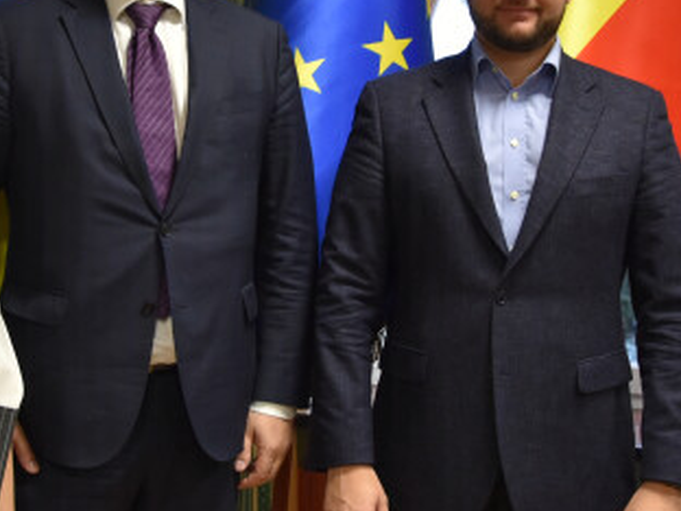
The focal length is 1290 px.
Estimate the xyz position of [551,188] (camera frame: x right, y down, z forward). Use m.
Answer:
(0.28, -0.09, 1.74)

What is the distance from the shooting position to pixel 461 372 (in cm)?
177

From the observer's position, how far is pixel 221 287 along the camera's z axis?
1.79m

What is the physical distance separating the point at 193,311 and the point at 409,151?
37cm

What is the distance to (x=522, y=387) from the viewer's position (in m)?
1.75

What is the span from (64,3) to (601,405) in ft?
3.07

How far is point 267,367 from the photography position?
1.84 meters

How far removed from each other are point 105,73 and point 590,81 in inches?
26.8

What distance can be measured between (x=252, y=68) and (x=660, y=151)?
588 millimetres

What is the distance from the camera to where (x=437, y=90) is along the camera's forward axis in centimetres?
184

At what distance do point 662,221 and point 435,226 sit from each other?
0.31 metres

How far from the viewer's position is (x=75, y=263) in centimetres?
173

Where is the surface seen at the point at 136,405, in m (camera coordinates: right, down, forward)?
(-0.27, 0.20, 1.74)

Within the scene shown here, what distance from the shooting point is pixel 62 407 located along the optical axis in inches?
68.3

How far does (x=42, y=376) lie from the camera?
5.72ft

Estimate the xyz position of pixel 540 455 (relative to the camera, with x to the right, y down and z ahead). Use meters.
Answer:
(0.27, 0.27, 1.75)

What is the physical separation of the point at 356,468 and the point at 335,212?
358mm

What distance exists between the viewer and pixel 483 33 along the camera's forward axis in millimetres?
1821
